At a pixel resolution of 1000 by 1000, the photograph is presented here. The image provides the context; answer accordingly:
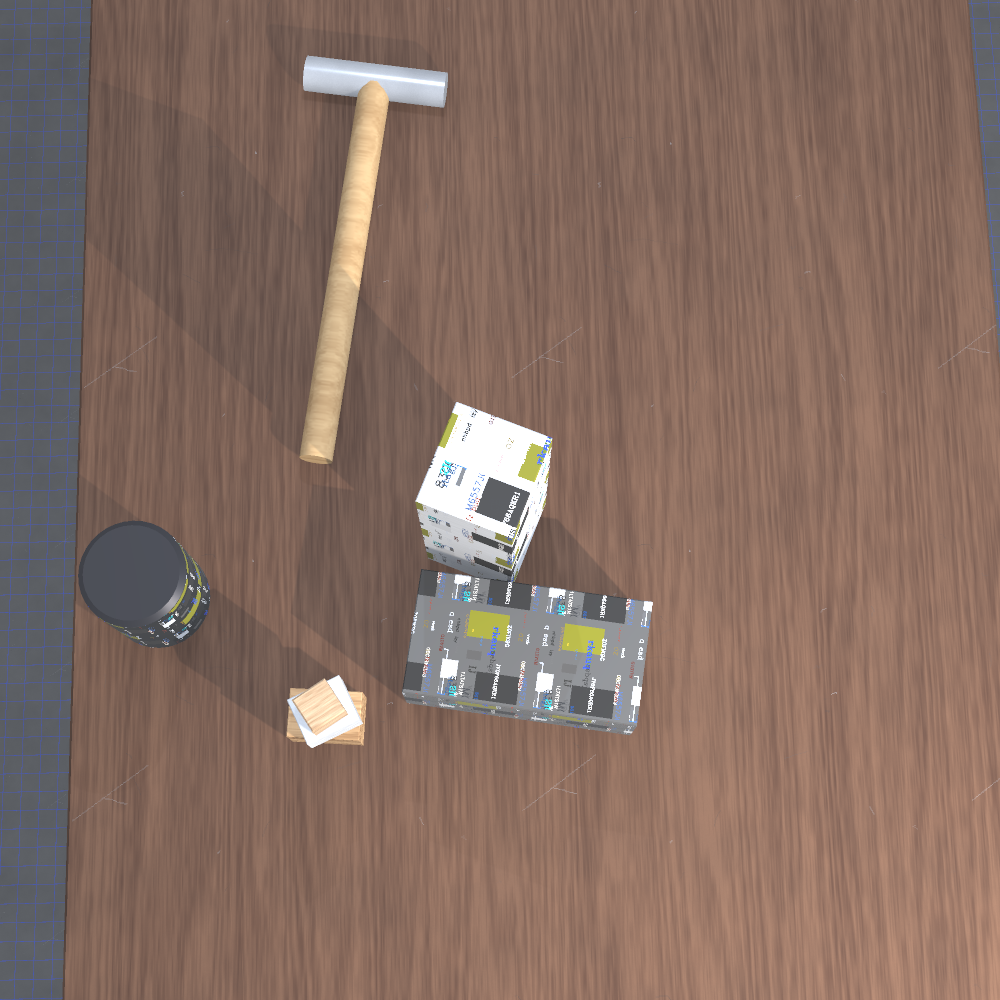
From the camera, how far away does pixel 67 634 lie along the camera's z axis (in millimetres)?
2187

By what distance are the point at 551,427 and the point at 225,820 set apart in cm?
37.6

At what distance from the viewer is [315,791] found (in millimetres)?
1301

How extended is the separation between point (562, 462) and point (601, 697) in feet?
0.653

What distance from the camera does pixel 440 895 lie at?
4.216 ft

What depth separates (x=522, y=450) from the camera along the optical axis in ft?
3.779

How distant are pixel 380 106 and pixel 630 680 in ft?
1.603

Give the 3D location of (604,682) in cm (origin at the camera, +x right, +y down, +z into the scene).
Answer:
(7.2, 12.6, 124.7)

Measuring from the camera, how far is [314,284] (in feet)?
4.543

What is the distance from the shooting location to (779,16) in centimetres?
143.2

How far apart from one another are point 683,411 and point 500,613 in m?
0.227

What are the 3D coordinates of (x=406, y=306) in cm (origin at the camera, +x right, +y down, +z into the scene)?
(-7.2, -14.8, 138.1)

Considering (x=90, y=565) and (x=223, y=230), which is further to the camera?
(x=223, y=230)

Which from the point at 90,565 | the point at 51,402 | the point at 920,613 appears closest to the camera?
the point at 90,565

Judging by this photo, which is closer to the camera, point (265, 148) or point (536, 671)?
point (536, 671)

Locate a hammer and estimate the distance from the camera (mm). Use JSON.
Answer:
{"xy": [353, 222], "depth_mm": 1368}

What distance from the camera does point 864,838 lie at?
129.3 cm

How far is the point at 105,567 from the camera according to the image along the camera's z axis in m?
1.225
